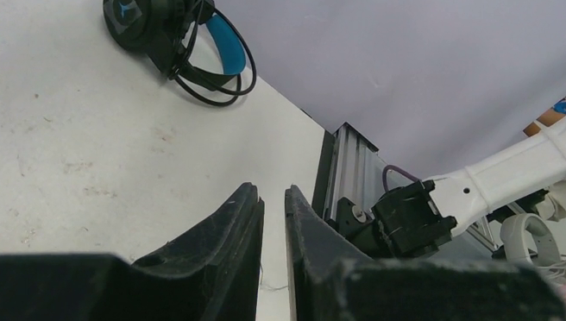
Tell me the distance from the viewpoint to the blue headband at (227, 45). Round it. Don't use digits. Answer: fifty-eight centimetres
Can you tell me which is farther away, point (170, 187) or point (531, 242)? Answer: point (531, 242)
If I'm looking through this camera, how far away is point (34, 166)? Round it. Don't use digits. Answer: thirty-two centimetres
how far is point (409, 6) from the blue headband at (227, 45) in real life
Round it. Don't use digits. Answer: thirty centimetres
Guess how far point (409, 6) is from the lens. Round it. Don't use digits. Answer: fifty-nine centimetres
Point (156, 91) — depth? Round it. Don't use digits. Answer: forty-seven centimetres
Estimate the real-world distance between point (170, 187) and point (336, 141). Round it. Don't use digits. Answer: forty centimetres
